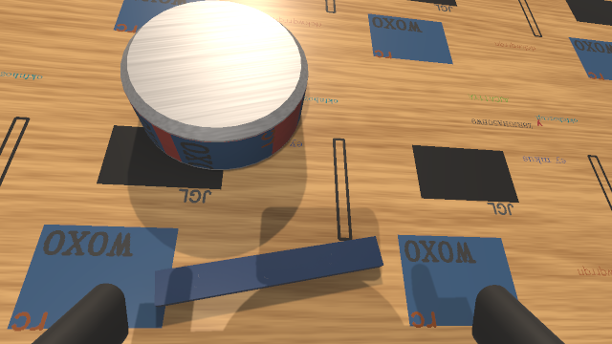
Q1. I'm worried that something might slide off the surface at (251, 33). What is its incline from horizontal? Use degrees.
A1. 0 degrees

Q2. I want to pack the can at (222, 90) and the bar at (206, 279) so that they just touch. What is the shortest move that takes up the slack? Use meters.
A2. 0.043 meters

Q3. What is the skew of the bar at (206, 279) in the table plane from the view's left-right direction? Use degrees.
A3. 11 degrees

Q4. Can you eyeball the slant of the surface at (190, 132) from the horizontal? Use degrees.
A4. 45 degrees

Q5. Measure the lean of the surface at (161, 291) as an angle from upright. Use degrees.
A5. 90 degrees

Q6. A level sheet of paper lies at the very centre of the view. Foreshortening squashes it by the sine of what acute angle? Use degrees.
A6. 63 degrees

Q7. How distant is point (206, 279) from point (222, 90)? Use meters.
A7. 0.080 meters

